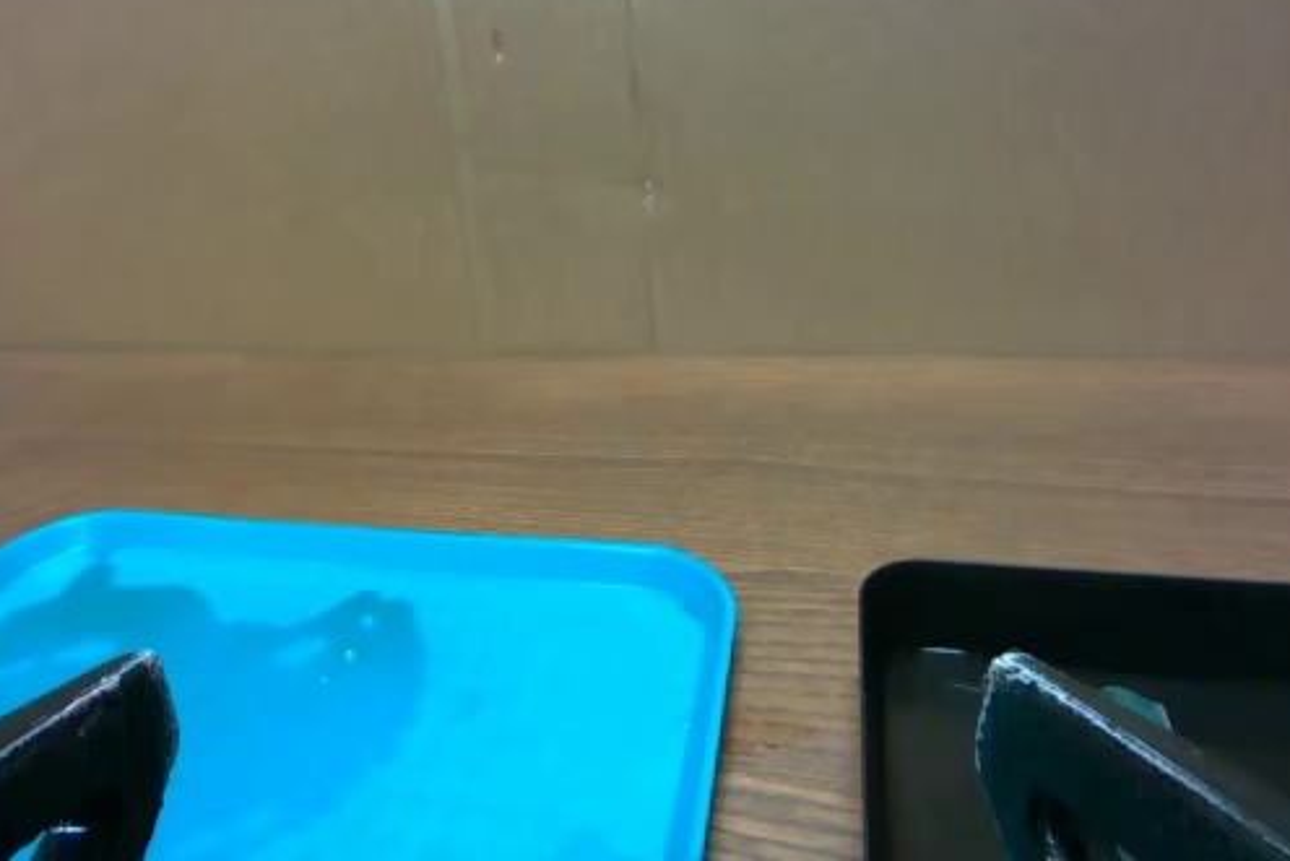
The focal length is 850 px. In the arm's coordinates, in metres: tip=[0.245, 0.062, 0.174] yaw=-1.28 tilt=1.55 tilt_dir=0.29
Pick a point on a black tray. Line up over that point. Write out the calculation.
Black tray: pixel (1270, 664)
Where the gripper would land: below the image
Gap right in the image ≈ 0.231 m
Gap up in the image ≈ 0.159 m
Image right, in the arm's axes = (cos(yaw), sin(yaw)) = (cos(-1.28), sin(-1.28)) = (0.287, -0.958)
Image up, in the arm's axes = (-sin(yaw), cos(yaw)) = (0.958, 0.287)
Move = gap right · image right + gap up · image up = 0.231 · (0.287, -0.958) + 0.159 · (0.958, 0.287) = (0.219, -0.176) m
Target = tip + move = (0.245, 0.062) + (0.219, -0.176) = (0.464, -0.114) m
Length of the move = √(0.219² + (-0.176)²) = 0.281 m
Already lined up (within 0.02 m)? 0.281 ≥ 0.02, so no
